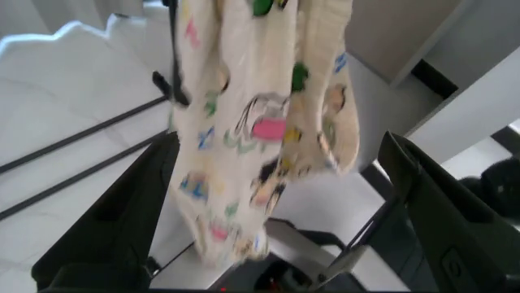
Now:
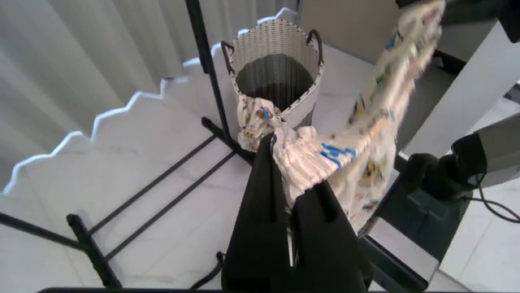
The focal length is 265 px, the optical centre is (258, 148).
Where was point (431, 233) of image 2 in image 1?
[430, 277]
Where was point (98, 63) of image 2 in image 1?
out of view
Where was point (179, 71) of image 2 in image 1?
[138, 10]
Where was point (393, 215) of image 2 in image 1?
[386, 243]
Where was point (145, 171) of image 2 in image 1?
[61, 122]
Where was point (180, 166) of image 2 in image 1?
[112, 125]
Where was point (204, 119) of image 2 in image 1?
[156, 74]
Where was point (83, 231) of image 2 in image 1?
out of view
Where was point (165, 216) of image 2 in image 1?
[76, 186]
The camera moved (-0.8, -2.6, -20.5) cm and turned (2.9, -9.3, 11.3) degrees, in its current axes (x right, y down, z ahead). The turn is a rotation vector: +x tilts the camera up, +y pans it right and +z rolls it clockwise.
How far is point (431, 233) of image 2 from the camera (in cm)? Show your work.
Match in image 1: (430, 277)
Lens distortion: small
With the camera's turn undone = (430, 277) rotated by (-2.9, 9.3, -11.3) degrees = (534, 267)
Disparity in x = 534 - 431 = 103 px
Pixels from centre = 534 - 258 = 276 px
Depth = (focal length * move right - pixels from centre * move ahead) / disparity = (265 * (-0.8) - 276 * (-20.5)) / 103 = (-212 - (-5658)) / 103 = 5446 / 103 = 52.9 cm
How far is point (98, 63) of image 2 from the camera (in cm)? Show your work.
Match in image 1: out of view, so can't triangulate
Estimated depth ~ 120.2 cm
